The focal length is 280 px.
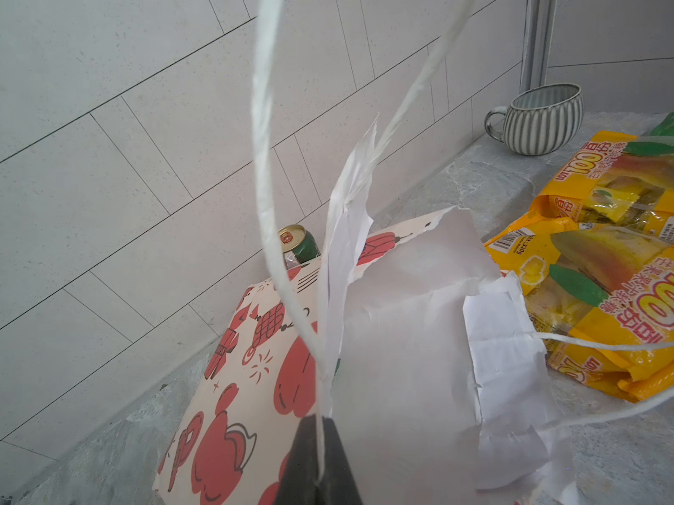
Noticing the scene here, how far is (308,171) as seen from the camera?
47.1 centimetres

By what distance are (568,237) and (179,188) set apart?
0.466m

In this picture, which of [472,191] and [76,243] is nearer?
[76,243]

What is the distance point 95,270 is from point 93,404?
0.220m

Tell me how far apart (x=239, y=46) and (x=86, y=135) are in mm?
205

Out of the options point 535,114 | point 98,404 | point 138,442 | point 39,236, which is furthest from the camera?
point 535,114

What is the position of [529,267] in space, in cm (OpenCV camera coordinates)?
(20.4, 1.6, 31.9)

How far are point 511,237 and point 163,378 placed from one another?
556 millimetres

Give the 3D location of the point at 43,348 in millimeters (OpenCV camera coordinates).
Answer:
(-403, 122, 344)

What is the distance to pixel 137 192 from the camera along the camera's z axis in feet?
1.138

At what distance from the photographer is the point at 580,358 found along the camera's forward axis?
0.867ft

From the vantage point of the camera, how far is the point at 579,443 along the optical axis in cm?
23.9

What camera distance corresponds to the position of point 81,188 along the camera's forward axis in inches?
12.33

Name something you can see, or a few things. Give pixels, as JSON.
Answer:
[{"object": "cord handle", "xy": [267, 175]}]

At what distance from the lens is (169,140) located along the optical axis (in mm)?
347

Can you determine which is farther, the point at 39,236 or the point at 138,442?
the point at 138,442

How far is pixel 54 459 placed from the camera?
397 millimetres

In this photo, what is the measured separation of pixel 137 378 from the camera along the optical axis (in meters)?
0.428
